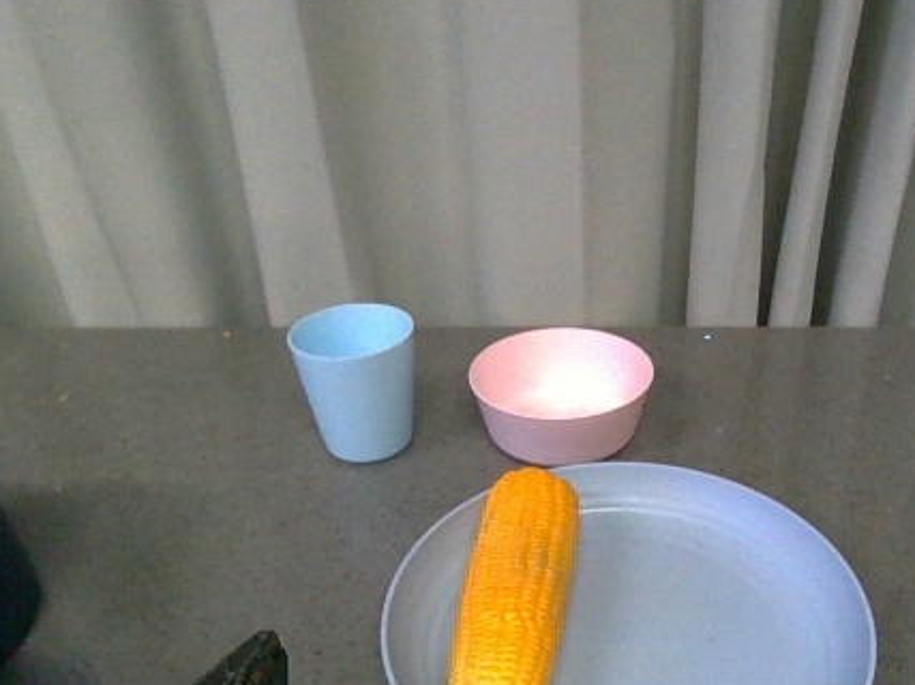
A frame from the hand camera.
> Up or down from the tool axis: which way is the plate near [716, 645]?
Down.
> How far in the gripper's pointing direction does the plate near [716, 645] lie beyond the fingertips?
23.3 cm.
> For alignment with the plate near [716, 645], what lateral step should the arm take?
6.3 cm right.
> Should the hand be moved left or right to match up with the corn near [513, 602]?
Left.
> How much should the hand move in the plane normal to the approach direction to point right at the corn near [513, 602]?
3.2 cm left / 17.3 cm down.
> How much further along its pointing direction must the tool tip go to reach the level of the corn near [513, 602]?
21.8 cm.
